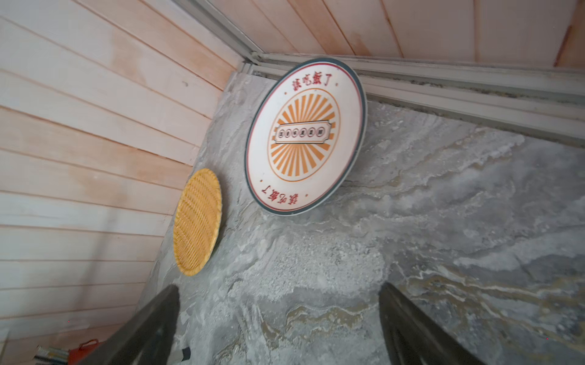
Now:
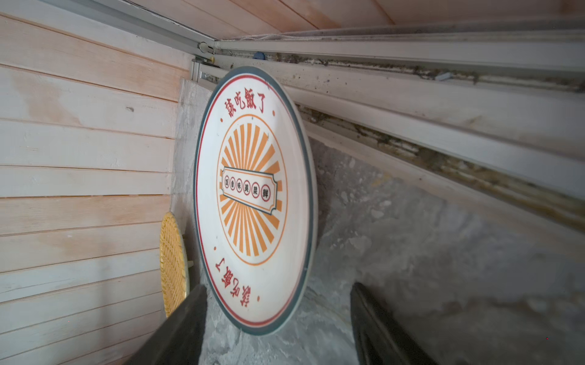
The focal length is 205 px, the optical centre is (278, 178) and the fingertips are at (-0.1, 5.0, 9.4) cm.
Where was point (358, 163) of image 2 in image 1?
[387, 106]
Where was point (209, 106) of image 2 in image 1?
[278, 82]
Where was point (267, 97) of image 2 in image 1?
[333, 75]
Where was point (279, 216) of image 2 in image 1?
[330, 142]
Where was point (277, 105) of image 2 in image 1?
[342, 79]
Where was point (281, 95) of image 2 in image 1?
[349, 71]
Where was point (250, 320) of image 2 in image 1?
[297, 207]
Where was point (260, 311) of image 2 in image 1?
[307, 200]
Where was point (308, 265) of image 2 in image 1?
[354, 159]
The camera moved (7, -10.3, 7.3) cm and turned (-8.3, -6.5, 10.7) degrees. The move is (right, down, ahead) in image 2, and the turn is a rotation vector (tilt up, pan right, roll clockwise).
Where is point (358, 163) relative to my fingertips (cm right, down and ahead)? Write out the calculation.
Same point in image 1: (387, 106)
Lens distortion: small
With the camera's turn undone = (387, 106) rotated by (8.3, 6.5, -10.7) degrees = (408, 39)
Disparity in y = 39 - 163 = -124 px
Pixels from centre = 39 - 178 = -139 px
Depth = (focal length · move down - pixels from centre · move ahead) / disparity = (205 · (-10.3) - (-139) · 7.3) / (-124) = (-2111.5 - (-1014.7)) / (-124) = -1096.8 / (-124) = 8.8 cm
Right of the camera = (x - centre x) · depth / focal length = (358 - 278) · 8.8 / 205 = 3.4 cm
Down from the camera = (y - centre y) · depth / focal length = (163 - 178) · 8.8 / 205 = -0.6 cm
From the fingertips = (right, down, depth) - fingertips = (3.4, -0.6, 8.8) - (-0.1, 5.0, 9.4) = (3.5, -5.6, -0.6) cm
Would the fingertips close on that exact spot? no
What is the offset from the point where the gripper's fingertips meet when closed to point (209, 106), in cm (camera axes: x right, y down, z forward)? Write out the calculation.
Same point in image 1: (278, 82)
Lens distortion: small
With the camera's turn undone = (278, 82) rotated by (8.3, 6.5, -10.7) degrees = (280, 42)
Disparity in x = 280 - 209 = 71 px
Pixels from centre = 280 - 278 = 2 px
Depth = (focal length · move right - pixels from centre · move ahead) / disparity = (205 · 7 - 2 · 7.3) / 71 = (1435 - 14.6) / 71 = 1420.4 / 71 = 20.0 cm
Right of the camera ≈ -6.7 cm
Down from the camera ≈ -6.7 cm
From the fingertips = (right, down, depth) - fingertips = (-6.7, -6.7, 20.0) - (-0.1, 5.0, 9.4) = (-6.6, -11.7, 10.6) cm
Would the fingertips close on that exact spot? no
